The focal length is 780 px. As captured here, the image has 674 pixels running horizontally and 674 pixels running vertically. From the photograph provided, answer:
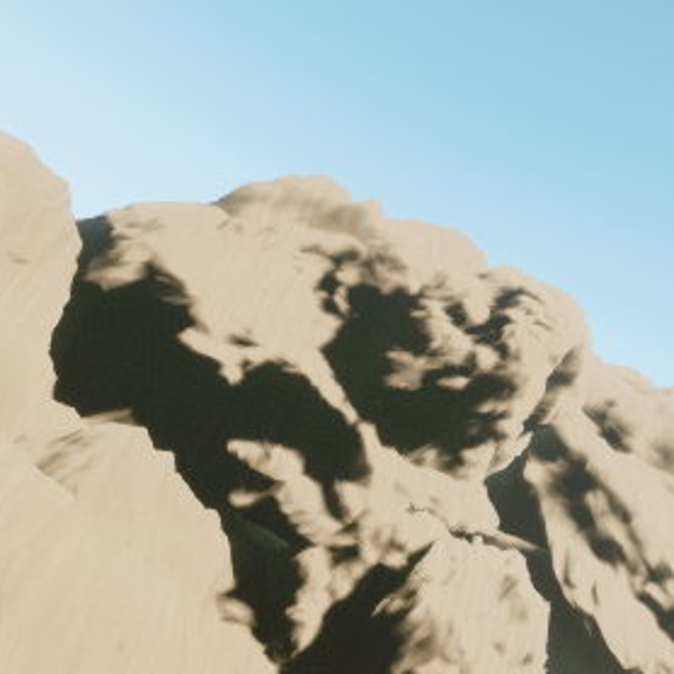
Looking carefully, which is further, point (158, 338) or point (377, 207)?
point (377, 207)

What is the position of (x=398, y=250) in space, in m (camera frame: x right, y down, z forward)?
(5.53, -7.64, 66.77)

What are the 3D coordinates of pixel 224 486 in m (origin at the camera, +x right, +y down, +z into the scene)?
(-7.13, 9.40, 55.89)

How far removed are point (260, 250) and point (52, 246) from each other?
16.8 metres

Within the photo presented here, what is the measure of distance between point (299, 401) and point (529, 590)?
22.2 metres

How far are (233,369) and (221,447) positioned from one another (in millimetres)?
5369

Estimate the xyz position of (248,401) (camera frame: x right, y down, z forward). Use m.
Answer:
(-5.91, 4.07, 57.79)

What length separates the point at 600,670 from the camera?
212ft

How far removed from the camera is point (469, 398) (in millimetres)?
58425

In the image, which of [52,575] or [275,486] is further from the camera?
[275,486]

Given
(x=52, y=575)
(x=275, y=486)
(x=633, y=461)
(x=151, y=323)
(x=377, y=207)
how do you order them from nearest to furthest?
(x=52, y=575), (x=275, y=486), (x=151, y=323), (x=377, y=207), (x=633, y=461)

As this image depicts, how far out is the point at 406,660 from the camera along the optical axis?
52121 mm

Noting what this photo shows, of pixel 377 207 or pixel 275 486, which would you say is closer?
pixel 275 486

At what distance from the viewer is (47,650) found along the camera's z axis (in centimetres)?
2919

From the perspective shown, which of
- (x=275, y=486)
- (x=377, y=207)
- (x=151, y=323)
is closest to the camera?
(x=275, y=486)

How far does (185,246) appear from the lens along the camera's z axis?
60356 mm

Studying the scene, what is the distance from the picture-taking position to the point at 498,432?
2327 inches

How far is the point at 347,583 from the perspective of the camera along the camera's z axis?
51990 millimetres

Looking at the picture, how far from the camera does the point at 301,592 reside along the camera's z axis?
51.3 meters

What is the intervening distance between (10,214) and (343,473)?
2743cm

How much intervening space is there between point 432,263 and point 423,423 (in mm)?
15574

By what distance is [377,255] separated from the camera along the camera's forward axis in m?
66.8

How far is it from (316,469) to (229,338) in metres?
11.3
